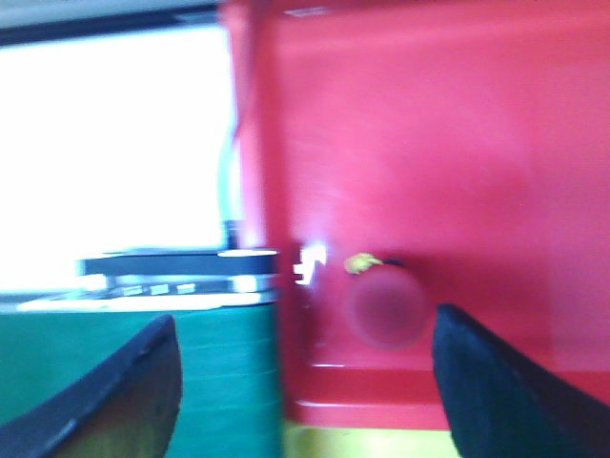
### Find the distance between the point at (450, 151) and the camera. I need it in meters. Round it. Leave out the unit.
0.27

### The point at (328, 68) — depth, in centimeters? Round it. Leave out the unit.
28

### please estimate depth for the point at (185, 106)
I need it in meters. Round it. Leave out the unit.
0.29

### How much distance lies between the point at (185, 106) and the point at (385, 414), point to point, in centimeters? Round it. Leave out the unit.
22

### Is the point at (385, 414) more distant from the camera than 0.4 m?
Nope.

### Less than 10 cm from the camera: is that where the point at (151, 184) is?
Nope.

